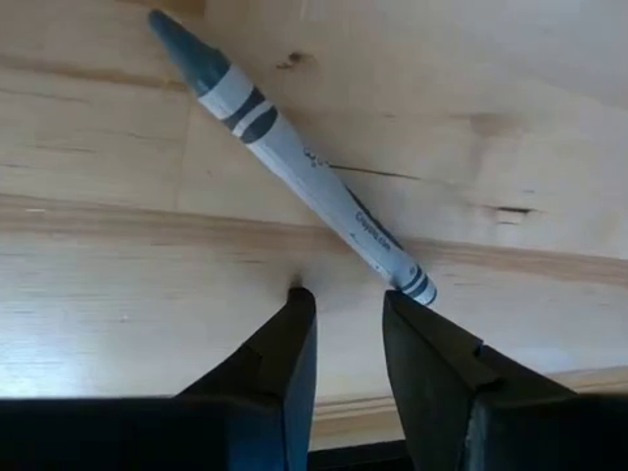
4 centimetres — is the spot at pixel <402, 24> closer than that to the camera? Write 1 for yes and 0 for no. -> 0
Range to the spot at pixel <408, 105>, in centimeters? -> 8.6
Work out which of the spot at pixel <423, 175> and the spot at pixel <470, 351> is closer to the camera. -> spot at pixel <470, 351>
Tell me how far into the scene the spot at pixel <60, 363> sits, measured from the camera. (in centimeters) -> 9.8
what is distance of the spot at pixel <365, 295> to the camera
(in centimeters) -> 11.5
So how far is the spot at pixel <470, 351> from the spot at pixel <423, 175>, in centimeters? -> 4.3
Is the spot at pixel <383, 249> in excess of 20 centimetres from the lens? Write 1 for yes and 0 for no. -> 0
